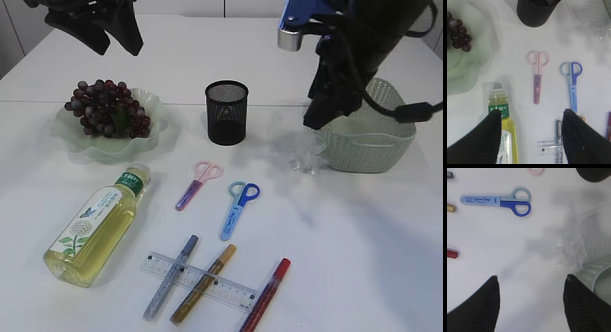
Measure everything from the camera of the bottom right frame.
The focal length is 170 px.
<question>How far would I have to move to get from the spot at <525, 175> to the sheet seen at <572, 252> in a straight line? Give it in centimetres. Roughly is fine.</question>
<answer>17 cm</answer>
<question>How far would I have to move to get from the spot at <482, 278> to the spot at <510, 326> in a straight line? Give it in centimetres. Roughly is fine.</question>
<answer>10 cm</answer>
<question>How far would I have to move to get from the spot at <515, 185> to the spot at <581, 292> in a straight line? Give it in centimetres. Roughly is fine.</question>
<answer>27 cm</answer>
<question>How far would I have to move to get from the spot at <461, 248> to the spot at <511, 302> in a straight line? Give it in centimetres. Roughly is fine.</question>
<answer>13 cm</answer>
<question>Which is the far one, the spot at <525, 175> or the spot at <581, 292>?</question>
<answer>the spot at <525, 175></answer>
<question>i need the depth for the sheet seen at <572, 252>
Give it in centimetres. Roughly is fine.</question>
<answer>33 cm</answer>
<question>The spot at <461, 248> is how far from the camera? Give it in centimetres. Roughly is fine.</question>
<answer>31 cm</answer>
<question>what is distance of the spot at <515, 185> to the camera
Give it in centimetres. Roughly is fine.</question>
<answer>32 cm</answer>
